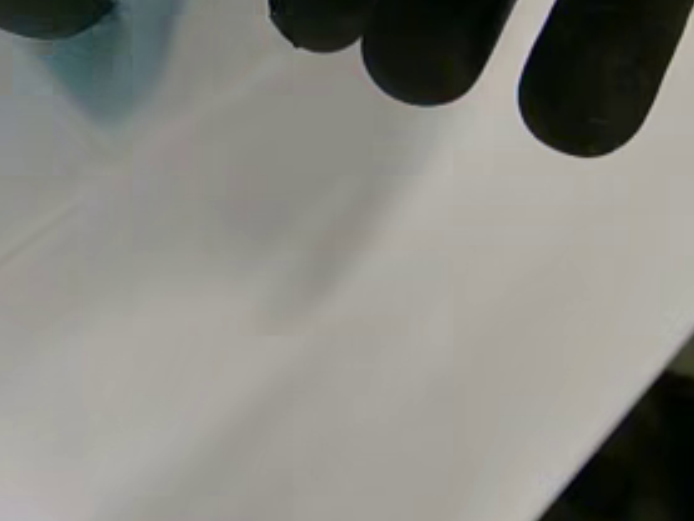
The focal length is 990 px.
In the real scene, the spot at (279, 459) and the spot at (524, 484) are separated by 7.0 cm, point to point.
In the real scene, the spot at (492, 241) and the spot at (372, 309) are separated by 3.9 cm, point to point.
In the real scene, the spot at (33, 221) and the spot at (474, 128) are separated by 11.3 cm, point to point.
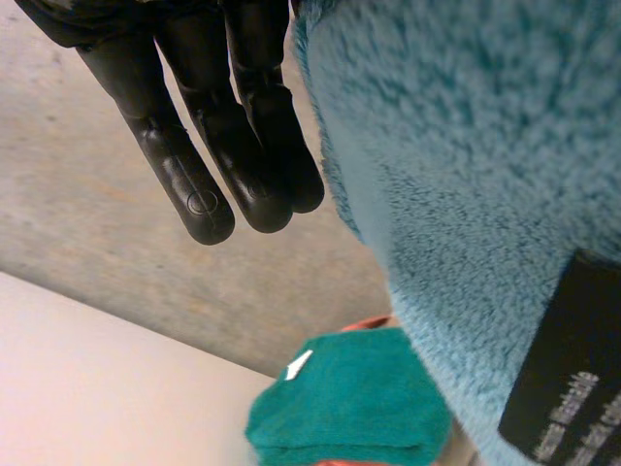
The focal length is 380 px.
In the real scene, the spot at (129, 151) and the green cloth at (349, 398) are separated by 57.6 cm, point to point.
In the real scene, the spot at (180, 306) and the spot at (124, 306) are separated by 10.6 cm, point to point.
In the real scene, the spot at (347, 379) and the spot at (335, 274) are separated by 33.5 cm, point to point.
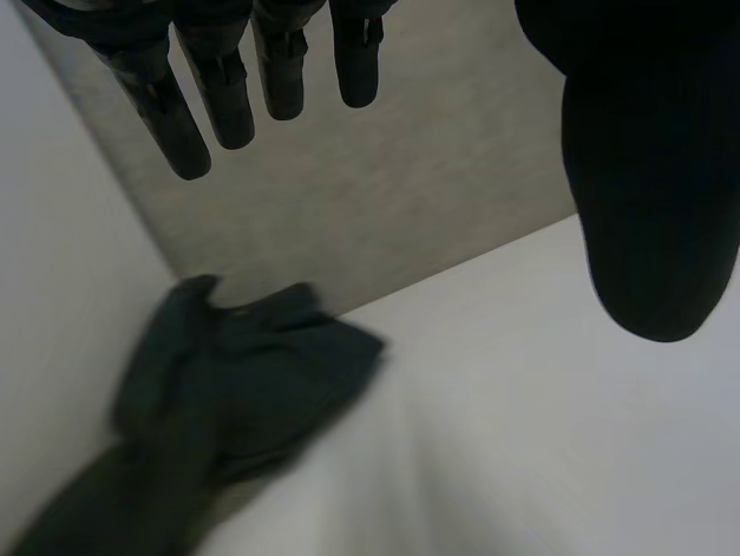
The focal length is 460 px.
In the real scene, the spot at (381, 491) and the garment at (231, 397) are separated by 15.9 cm, point to point.
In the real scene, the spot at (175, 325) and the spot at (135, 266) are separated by 15.8 cm, point to point.
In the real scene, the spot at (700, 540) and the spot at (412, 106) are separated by 55.1 cm, point to point.
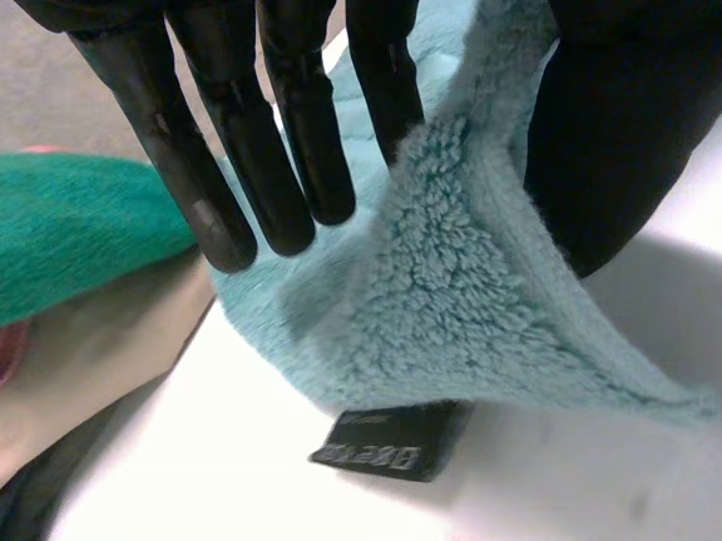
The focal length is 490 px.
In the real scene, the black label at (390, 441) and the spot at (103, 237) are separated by 18.0 cm, point to point.
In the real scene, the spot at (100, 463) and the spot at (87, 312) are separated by 8.2 cm, point to point.
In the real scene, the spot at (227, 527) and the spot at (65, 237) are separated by 14.5 cm, point to point.
